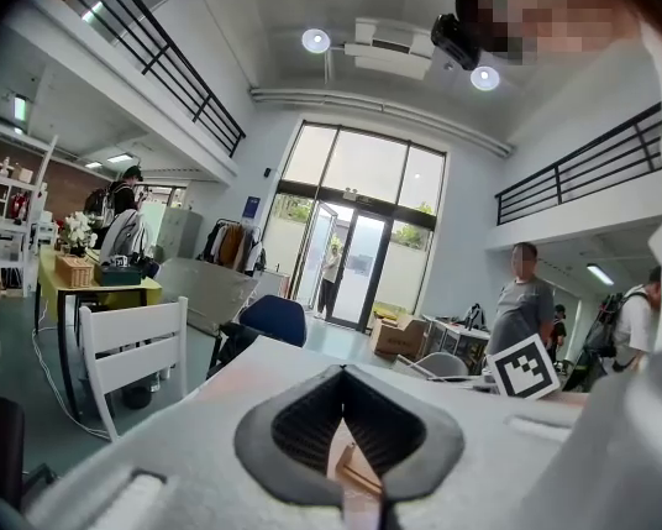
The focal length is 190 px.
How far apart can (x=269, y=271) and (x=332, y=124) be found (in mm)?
3803

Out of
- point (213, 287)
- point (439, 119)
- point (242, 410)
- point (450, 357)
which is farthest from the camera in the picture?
point (439, 119)

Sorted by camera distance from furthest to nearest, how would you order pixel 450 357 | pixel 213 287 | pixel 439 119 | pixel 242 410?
pixel 439 119 > pixel 213 287 > pixel 450 357 > pixel 242 410

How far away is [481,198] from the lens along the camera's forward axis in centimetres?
330.3

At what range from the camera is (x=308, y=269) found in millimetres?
3942

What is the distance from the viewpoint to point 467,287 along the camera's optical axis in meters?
3.251

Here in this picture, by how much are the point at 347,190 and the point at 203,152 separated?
2.902 meters

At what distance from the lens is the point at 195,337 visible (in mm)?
1840

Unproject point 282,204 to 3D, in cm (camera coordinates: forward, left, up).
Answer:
(401.6, 108.5, 134.6)

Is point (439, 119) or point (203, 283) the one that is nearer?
point (203, 283)

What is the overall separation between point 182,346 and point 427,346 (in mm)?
3076

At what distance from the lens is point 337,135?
13.154 feet

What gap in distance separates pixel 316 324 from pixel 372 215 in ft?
8.271

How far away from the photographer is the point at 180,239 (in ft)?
11.093

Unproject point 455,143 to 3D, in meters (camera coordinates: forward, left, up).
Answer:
(3.395, -2.812, 2.867)

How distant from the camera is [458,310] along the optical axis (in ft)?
10.629

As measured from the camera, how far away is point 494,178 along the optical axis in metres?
3.264

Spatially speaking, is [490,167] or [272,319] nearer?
[272,319]

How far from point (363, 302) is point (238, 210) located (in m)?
3.272

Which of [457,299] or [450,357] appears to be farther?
[457,299]

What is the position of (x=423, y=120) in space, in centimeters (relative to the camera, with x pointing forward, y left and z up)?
(318.8, -190.9, 314.8)

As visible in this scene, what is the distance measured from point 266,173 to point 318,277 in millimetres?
2491

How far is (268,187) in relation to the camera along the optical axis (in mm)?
3726
